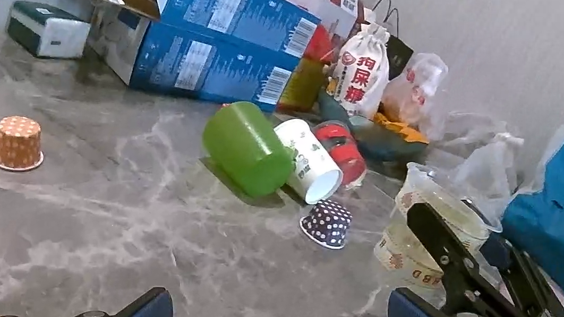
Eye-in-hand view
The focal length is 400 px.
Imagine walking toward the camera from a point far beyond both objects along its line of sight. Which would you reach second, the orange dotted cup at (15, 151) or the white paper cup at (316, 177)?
the orange dotted cup

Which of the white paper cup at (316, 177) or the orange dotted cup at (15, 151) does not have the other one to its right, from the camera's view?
the white paper cup

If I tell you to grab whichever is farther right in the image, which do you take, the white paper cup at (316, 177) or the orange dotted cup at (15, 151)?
the white paper cup

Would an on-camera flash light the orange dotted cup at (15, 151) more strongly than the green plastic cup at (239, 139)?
yes

